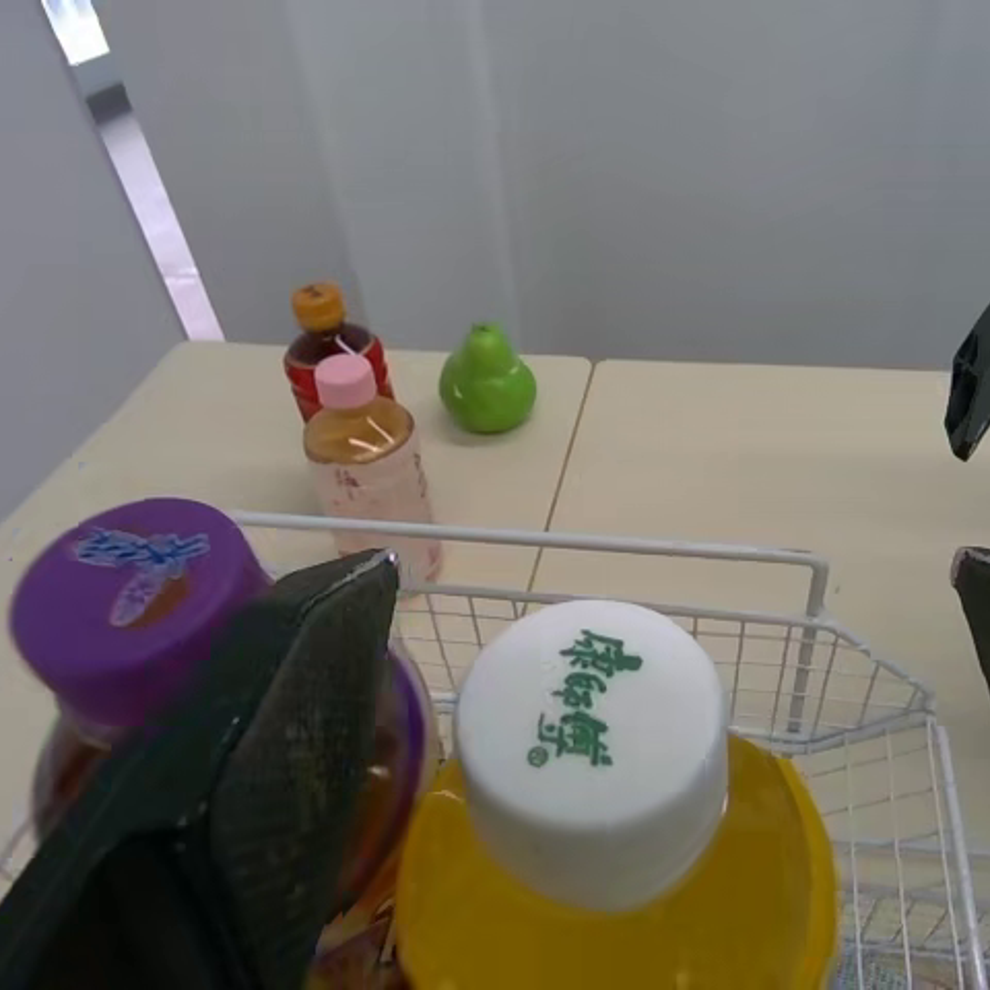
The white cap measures 2.8cm across.
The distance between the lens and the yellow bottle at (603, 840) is 8.1cm.
